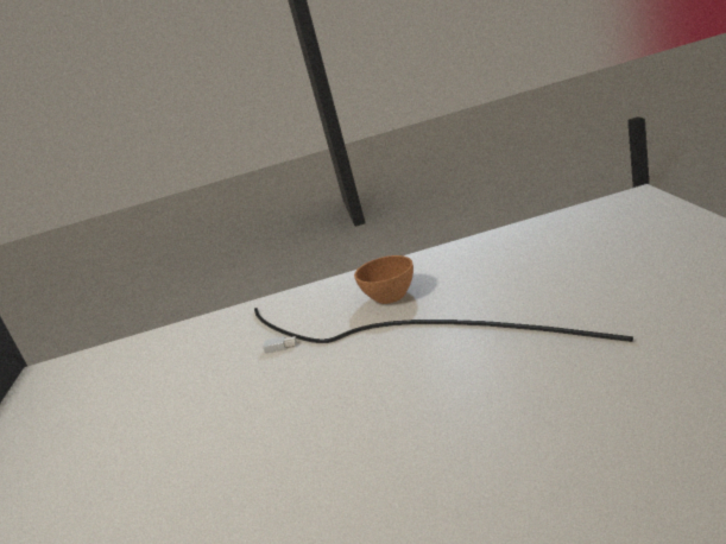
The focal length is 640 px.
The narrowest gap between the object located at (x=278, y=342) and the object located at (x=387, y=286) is 0.115 m.
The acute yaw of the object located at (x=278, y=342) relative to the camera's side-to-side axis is 4°.
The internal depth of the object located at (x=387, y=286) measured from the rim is 0.041 m.
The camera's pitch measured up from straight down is 67°.
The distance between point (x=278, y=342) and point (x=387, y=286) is 0.167 m.
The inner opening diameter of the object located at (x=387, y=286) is 0.079 m.
